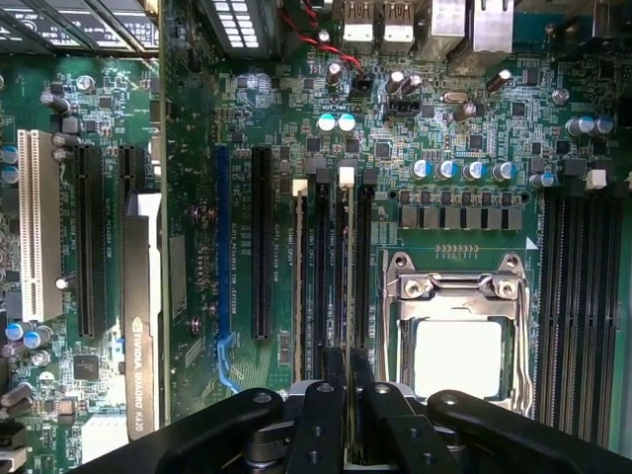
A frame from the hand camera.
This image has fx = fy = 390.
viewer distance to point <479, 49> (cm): 16
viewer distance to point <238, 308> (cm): 19
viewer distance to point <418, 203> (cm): 19
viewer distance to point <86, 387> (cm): 19
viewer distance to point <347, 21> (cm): 17
